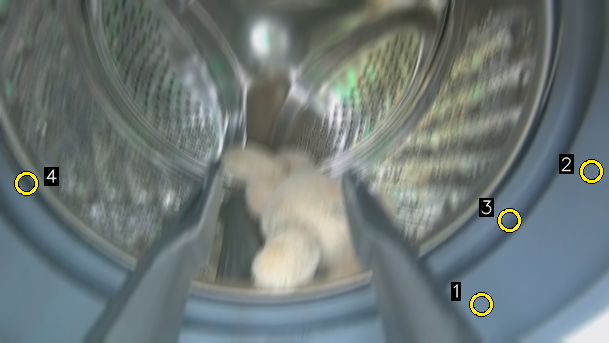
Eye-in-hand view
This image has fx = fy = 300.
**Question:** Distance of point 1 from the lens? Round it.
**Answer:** 19cm

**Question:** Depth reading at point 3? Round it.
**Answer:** 20cm

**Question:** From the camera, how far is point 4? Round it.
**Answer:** 16cm

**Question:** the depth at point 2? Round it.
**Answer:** 15cm

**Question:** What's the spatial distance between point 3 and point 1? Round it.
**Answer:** 6cm

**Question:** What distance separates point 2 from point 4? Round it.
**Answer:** 31cm

